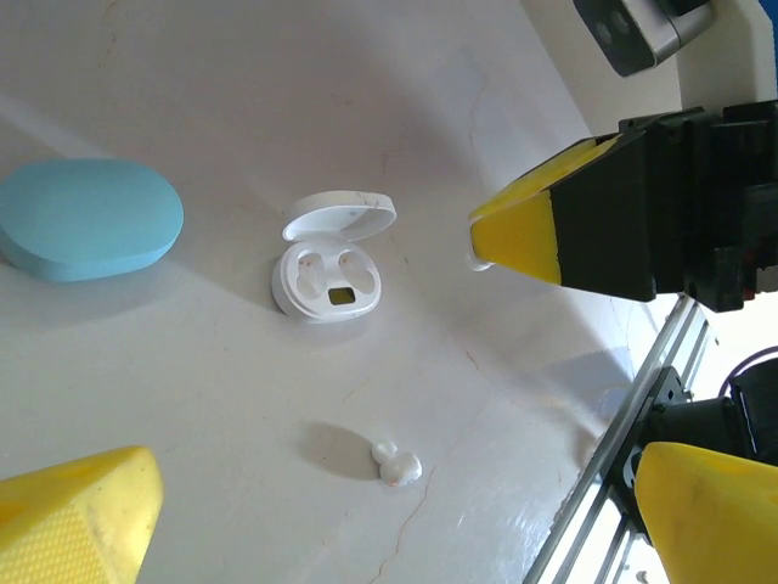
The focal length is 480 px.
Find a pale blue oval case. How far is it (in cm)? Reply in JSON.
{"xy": [79, 219], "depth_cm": 16.2}
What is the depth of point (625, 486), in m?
0.36
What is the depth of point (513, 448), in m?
0.30
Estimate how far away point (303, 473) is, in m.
0.21
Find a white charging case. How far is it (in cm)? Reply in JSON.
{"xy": [325, 279], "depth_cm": 23.1}
